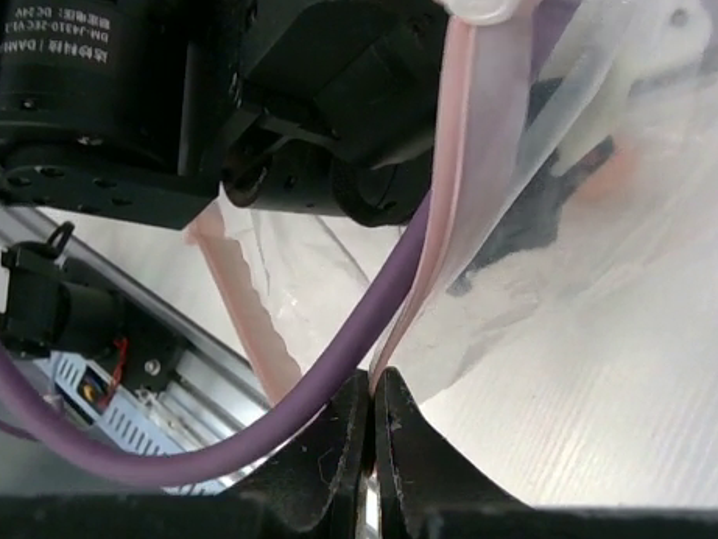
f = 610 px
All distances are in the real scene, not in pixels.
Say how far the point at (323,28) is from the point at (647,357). around 296 mm
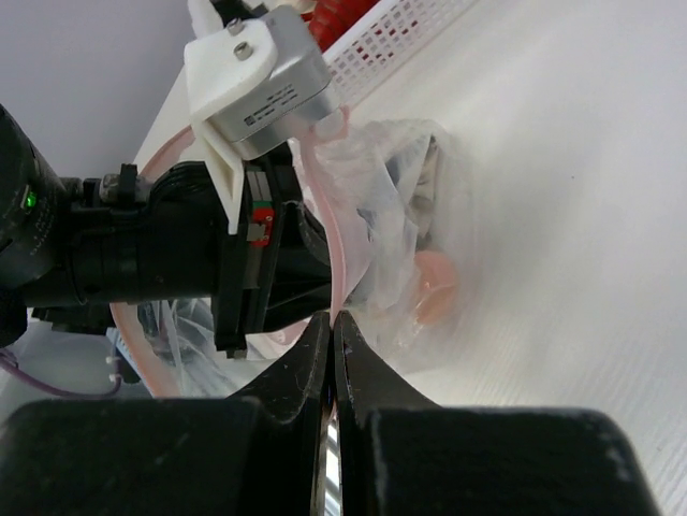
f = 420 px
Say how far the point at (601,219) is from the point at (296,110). around 273 mm
